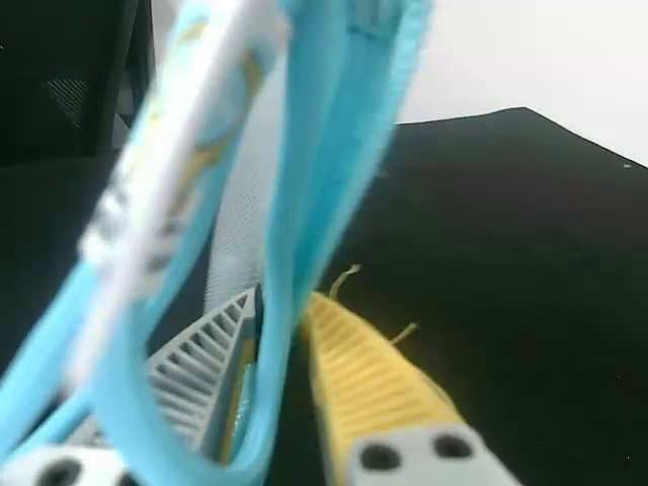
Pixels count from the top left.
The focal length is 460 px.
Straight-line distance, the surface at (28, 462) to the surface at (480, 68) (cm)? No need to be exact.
53 centimetres

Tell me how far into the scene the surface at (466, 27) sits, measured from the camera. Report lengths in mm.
512 millimetres

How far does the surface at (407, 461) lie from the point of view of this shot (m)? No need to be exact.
0.07 metres

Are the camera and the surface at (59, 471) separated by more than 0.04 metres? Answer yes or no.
Yes

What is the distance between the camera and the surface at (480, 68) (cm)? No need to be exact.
50 centimetres

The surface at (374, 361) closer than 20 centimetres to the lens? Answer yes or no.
Yes

